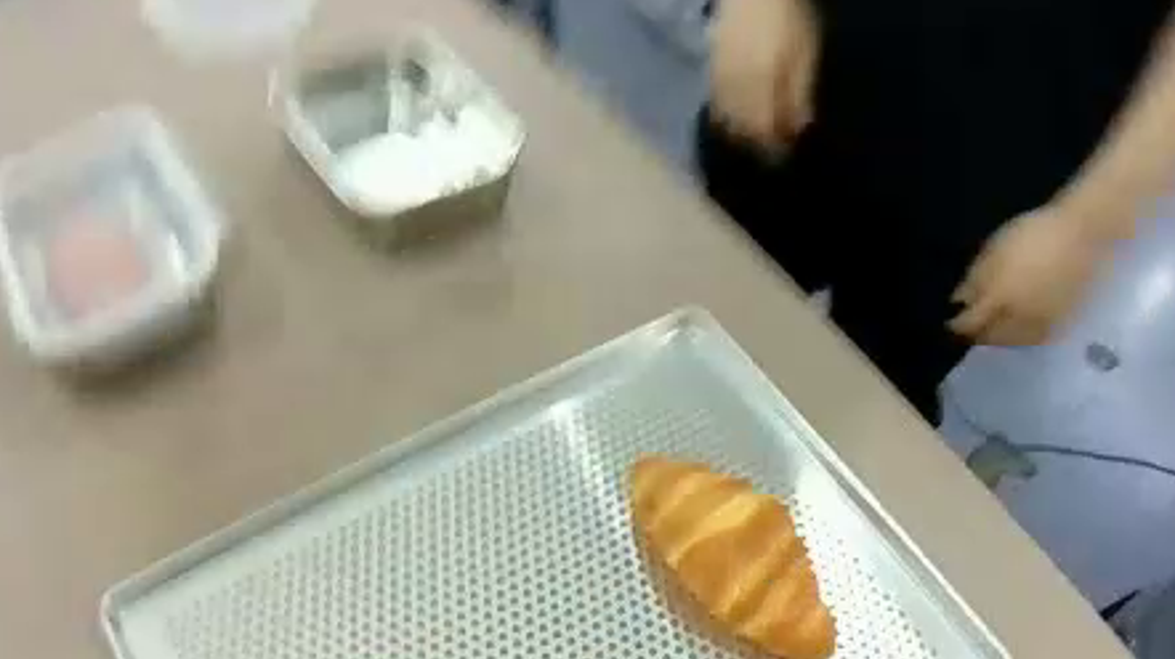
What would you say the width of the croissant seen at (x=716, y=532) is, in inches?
2.6 inches
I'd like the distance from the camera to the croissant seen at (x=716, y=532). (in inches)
The depth is 19.1 inches.
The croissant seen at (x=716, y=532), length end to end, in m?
About 0.141 meters, I think.
